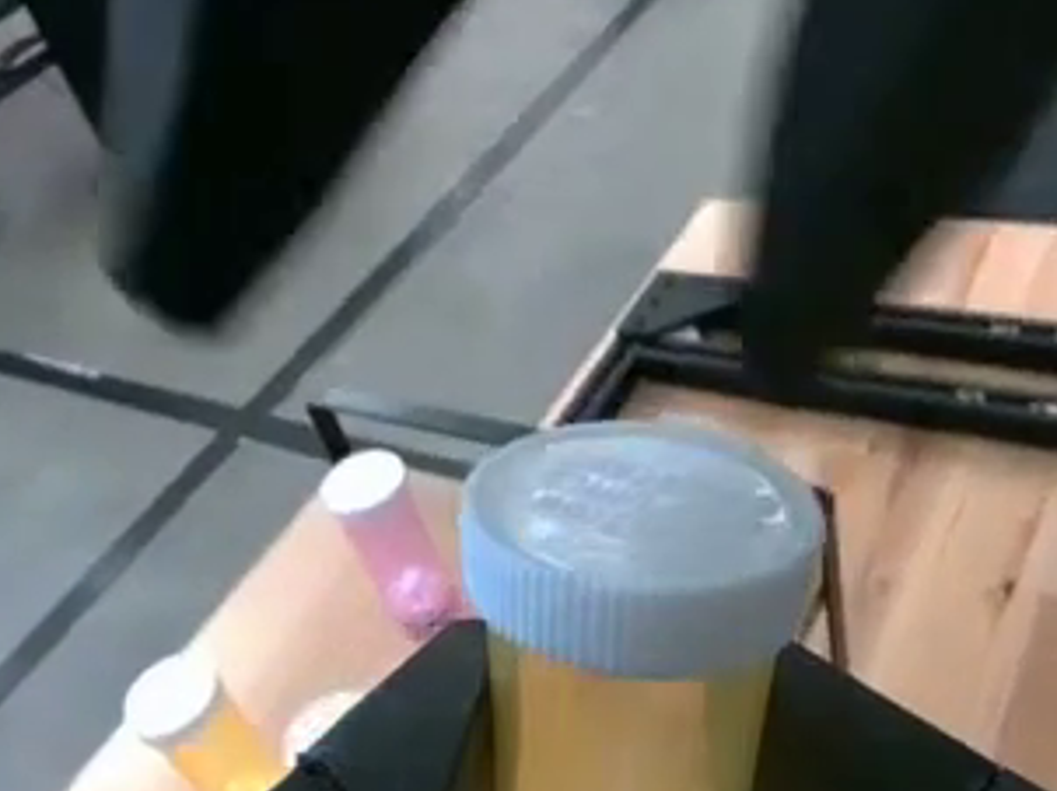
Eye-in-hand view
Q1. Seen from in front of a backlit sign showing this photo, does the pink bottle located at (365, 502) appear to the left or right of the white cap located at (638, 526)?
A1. left

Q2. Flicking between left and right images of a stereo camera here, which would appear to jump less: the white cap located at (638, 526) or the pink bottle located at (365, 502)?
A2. the pink bottle

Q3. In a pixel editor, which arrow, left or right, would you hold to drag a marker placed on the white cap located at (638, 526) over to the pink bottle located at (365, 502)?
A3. left

